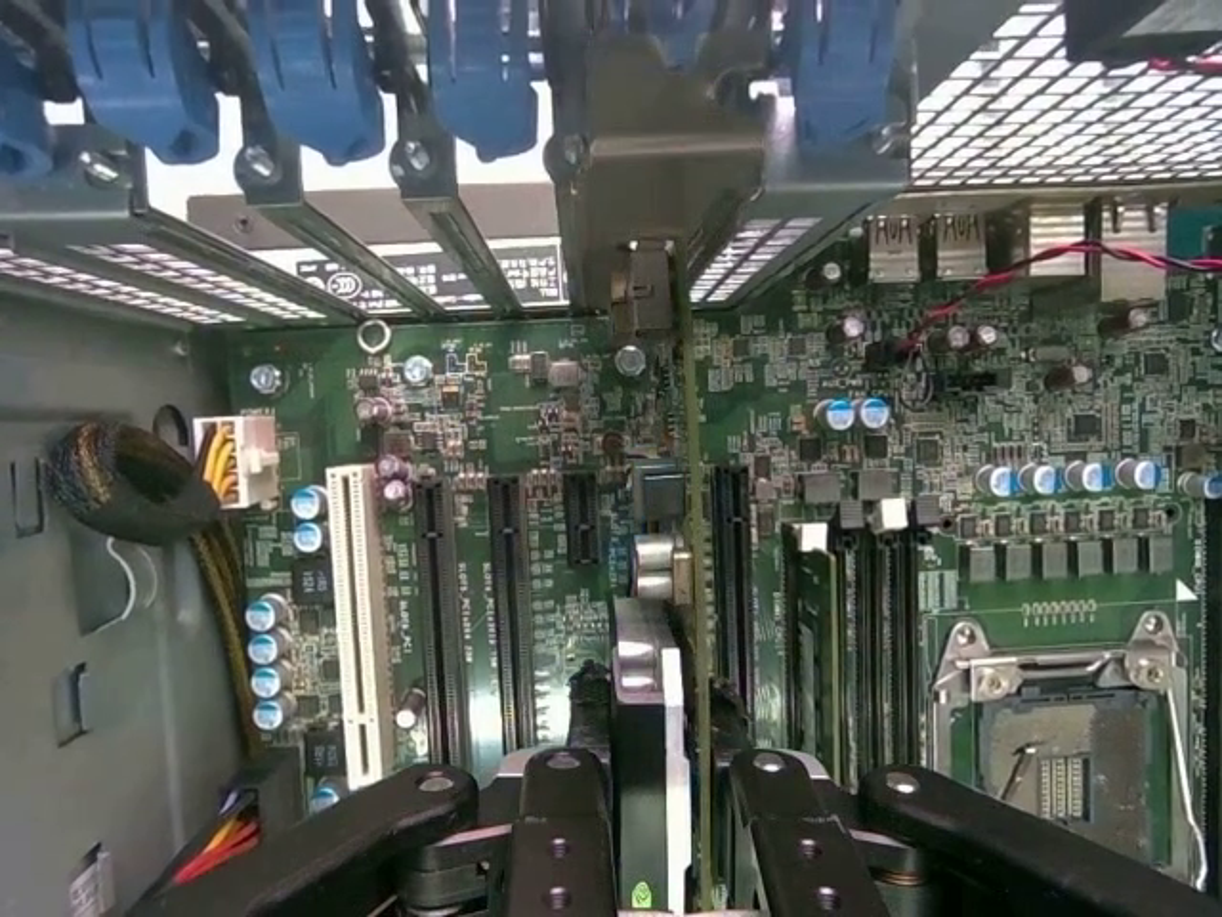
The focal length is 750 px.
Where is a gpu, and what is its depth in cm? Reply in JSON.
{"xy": [653, 686], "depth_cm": 12.7}
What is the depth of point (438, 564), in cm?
20.7
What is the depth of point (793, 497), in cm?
21.1
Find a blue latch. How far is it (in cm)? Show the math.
Position in the image: (308, 75)
Edge pixels: (264, 90), (371, 63)
Apparent size = sqrt((371 - 264)**2 + (90 - 63)**2) = 110 px
Real size ~ 1.2 cm
Depth = focal length * real size / apparent size = 750 * 1.2 / 110 = 8.2 cm
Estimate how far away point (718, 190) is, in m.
0.109
